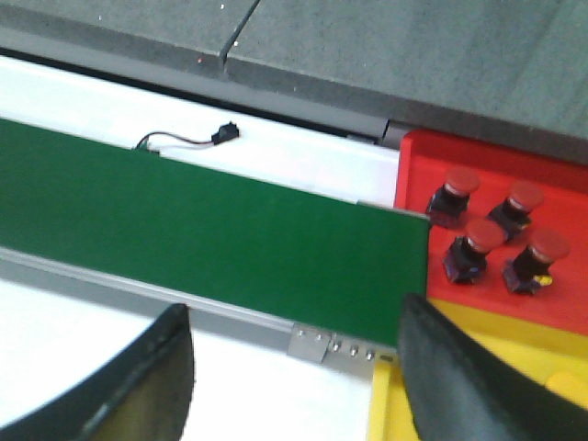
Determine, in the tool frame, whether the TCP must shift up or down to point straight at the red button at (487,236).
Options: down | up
down

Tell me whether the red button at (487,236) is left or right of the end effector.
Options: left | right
right

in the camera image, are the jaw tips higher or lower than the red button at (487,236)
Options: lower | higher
lower

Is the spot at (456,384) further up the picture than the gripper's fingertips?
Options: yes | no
no

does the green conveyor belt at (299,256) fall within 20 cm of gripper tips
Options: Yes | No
No

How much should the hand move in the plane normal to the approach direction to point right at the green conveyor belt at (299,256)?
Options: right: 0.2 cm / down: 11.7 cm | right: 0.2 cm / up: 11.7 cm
right: 0.2 cm / down: 11.7 cm

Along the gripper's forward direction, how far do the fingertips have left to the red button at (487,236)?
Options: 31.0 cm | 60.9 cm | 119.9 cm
31.0 cm

